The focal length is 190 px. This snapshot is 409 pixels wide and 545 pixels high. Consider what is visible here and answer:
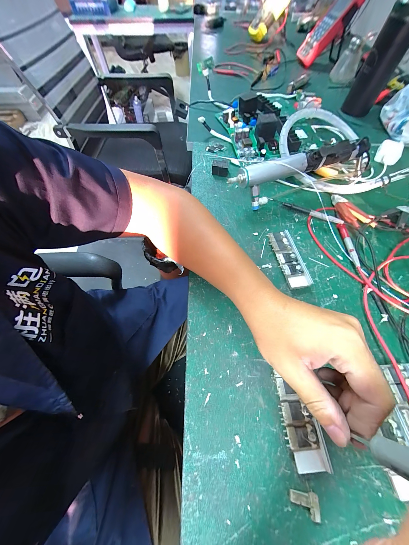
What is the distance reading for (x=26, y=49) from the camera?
0.97 m

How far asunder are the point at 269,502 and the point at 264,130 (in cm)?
57.1

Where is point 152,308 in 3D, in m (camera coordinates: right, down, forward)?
(-0.122, 0.084, 0.437)

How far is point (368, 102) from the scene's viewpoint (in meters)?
0.52

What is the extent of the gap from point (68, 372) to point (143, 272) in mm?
975

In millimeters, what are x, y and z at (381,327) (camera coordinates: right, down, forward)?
(233, 72, 247)

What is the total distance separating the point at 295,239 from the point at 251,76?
2.378 ft

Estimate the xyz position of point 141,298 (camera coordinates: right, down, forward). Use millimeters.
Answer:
(-153, 63, 452)

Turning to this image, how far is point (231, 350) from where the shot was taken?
23.1 cm

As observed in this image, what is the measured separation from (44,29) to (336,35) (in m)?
1.24

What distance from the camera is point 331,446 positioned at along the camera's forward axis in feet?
0.62

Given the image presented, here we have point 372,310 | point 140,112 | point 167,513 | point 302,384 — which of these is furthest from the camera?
point 140,112

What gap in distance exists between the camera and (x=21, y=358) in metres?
0.16

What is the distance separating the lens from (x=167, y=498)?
31.8 centimetres

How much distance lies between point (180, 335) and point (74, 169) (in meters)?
0.38

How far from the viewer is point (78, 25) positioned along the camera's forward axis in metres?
1.05

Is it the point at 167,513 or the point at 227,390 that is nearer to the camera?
the point at 227,390

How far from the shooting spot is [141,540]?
0.28 metres

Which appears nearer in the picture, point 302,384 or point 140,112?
point 302,384

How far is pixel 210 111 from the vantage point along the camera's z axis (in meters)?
0.54

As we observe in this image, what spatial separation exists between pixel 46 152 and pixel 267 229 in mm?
303

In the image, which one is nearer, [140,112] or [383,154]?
[383,154]

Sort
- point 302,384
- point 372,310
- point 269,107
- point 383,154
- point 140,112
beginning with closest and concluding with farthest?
point 302,384 → point 372,310 → point 383,154 → point 269,107 → point 140,112
